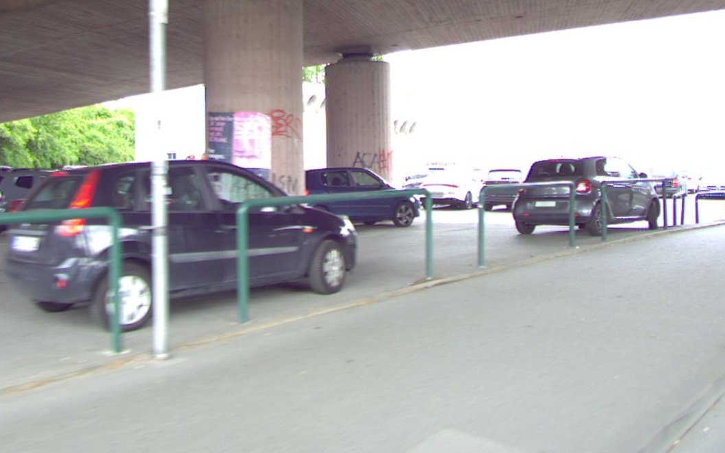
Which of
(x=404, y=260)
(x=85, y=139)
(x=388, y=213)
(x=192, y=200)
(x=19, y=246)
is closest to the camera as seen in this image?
(x=19, y=246)

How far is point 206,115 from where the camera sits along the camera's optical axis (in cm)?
1266

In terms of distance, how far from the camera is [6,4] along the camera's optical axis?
1351cm

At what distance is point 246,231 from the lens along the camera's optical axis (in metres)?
5.92

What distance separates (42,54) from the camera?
57.3ft

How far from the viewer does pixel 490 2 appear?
16.2 metres

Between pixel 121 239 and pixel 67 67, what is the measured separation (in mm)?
16036

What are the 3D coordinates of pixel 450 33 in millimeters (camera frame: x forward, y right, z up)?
(18770, 2371, 5080)

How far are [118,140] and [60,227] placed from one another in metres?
68.9

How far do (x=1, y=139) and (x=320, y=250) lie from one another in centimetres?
4912

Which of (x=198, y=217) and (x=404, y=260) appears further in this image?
(x=404, y=260)

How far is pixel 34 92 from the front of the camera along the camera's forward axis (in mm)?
22681

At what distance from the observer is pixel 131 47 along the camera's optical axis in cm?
1751

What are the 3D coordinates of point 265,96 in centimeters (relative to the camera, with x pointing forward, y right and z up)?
(1216, -176, 227)

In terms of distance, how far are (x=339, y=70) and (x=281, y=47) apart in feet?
22.5

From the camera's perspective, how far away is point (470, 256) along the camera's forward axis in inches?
405

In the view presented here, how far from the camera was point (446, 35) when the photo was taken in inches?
748

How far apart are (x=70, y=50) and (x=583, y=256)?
14.0m

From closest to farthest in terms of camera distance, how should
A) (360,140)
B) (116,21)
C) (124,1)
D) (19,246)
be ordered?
(19,246)
(124,1)
(116,21)
(360,140)

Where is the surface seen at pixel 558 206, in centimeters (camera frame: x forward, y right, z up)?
(1375, 363, 40)

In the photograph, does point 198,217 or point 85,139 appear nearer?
point 198,217

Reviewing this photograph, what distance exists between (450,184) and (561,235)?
1314cm

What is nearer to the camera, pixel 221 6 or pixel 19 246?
pixel 19 246
